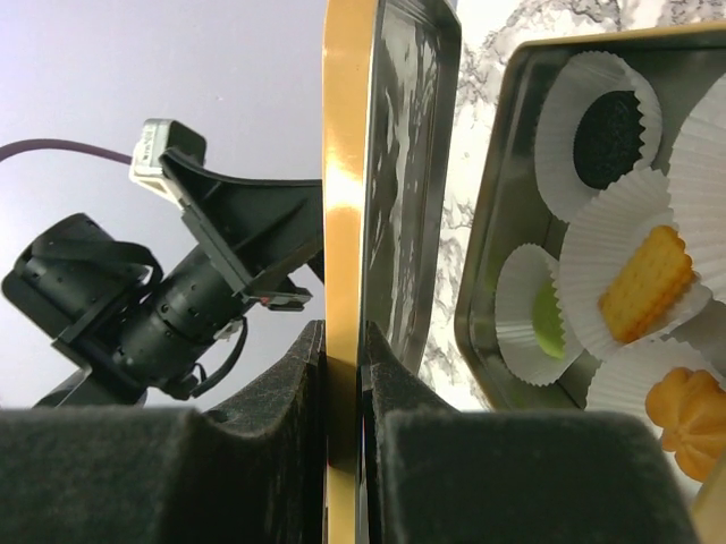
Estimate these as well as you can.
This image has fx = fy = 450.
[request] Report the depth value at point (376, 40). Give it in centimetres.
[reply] 8.9
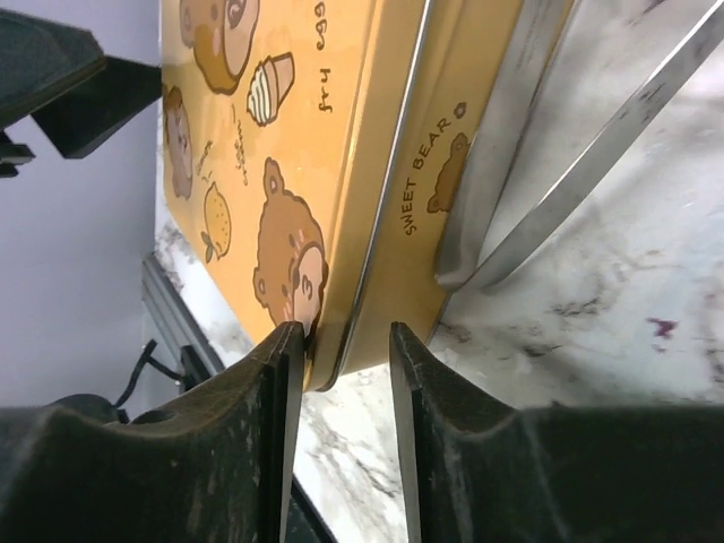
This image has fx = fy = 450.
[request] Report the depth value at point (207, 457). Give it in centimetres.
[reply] 6.2
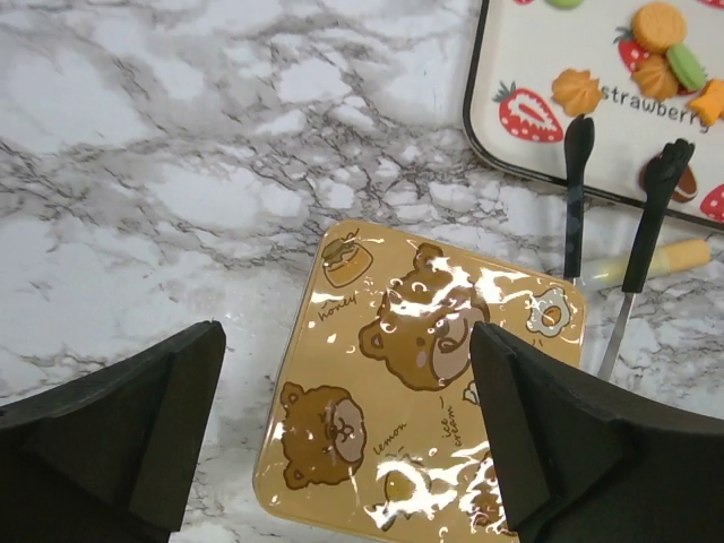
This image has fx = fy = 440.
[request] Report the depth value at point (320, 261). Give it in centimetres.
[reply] 27.4
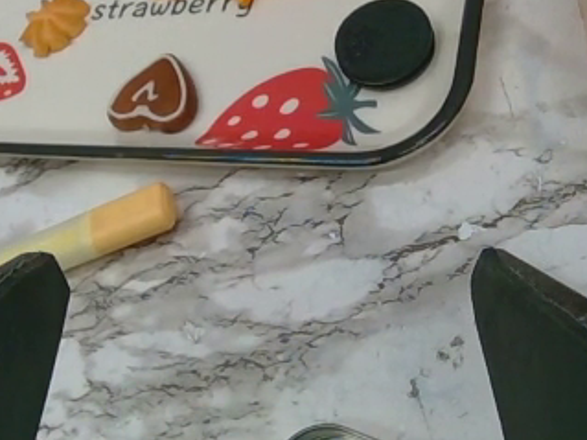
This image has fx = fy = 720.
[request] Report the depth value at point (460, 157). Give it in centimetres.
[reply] 30.3
